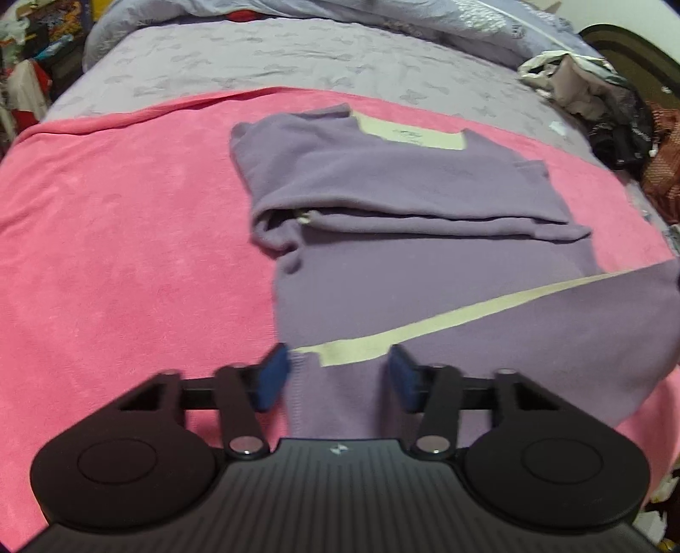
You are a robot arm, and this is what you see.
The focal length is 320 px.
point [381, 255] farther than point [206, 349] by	5.7cm
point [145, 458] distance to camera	4.8cm
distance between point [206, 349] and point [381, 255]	13.0cm
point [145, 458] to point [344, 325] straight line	14.3cm
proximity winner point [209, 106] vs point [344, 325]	point [344, 325]
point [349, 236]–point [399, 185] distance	7.0cm
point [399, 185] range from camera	25.2cm
